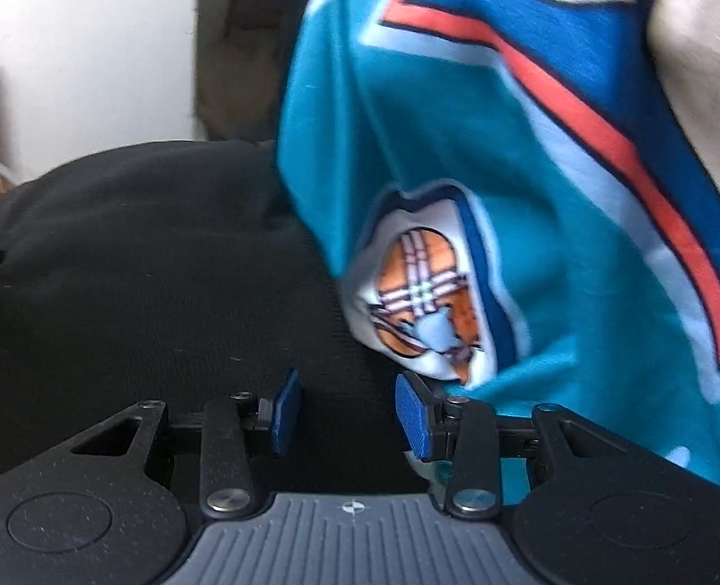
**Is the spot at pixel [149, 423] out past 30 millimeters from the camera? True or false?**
True

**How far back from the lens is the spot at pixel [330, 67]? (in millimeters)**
177 millimeters

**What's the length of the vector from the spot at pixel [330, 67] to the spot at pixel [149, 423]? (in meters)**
0.170 meters

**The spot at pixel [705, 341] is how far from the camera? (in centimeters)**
9.6 centimeters

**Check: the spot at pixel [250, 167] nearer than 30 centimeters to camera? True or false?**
True

